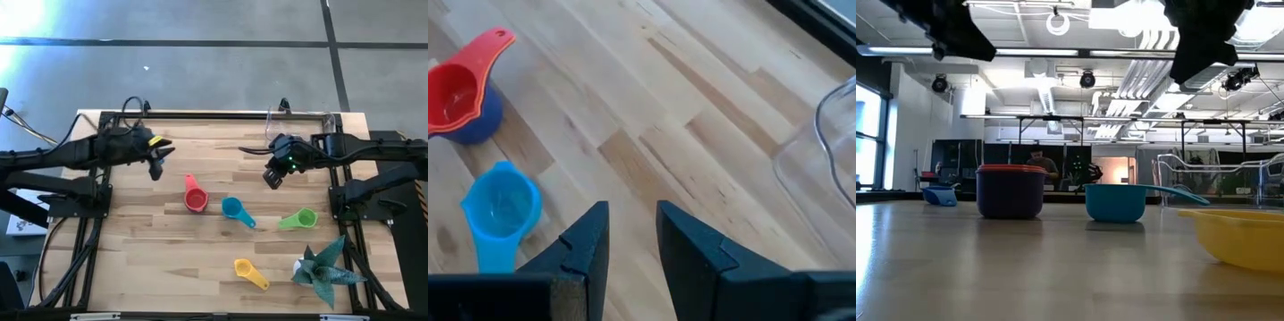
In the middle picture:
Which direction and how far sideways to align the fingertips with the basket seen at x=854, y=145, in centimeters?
right by 24.3
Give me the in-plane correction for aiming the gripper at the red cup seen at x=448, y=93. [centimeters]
left by 19.4 and up by 1.3
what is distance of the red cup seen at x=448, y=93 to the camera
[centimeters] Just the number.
33.4
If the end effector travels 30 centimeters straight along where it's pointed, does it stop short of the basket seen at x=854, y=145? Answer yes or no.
no
